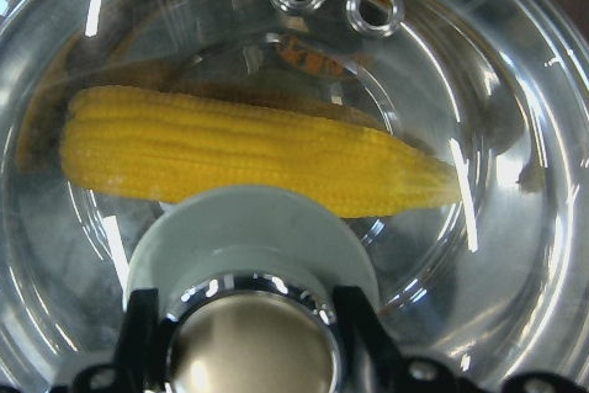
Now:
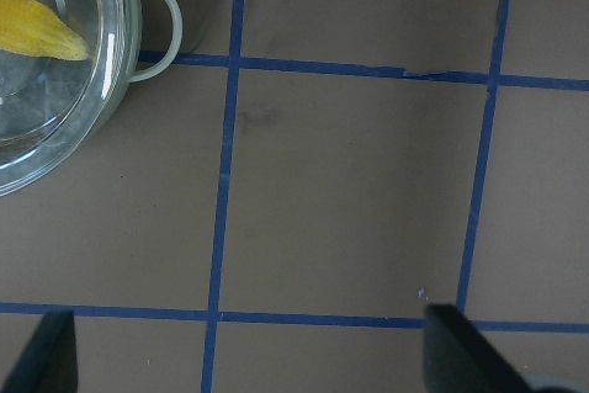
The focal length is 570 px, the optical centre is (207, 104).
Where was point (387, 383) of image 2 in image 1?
out of view
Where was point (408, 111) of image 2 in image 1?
out of view
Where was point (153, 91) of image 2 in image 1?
hidden
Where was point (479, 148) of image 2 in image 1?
out of view
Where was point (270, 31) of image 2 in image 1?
out of view
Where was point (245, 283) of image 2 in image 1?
out of view
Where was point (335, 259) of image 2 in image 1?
out of view
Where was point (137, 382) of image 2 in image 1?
out of view
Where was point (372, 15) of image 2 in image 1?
out of view
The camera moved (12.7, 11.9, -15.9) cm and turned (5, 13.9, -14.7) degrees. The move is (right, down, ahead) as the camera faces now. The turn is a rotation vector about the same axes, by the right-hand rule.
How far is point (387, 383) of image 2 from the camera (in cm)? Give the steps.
Same point in image 1: out of view, so can't triangulate
Depth by eye: about 55.3 cm
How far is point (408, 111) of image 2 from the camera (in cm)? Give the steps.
Same point in image 1: out of view, so can't triangulate
Depth by eye: about 51.5 cm
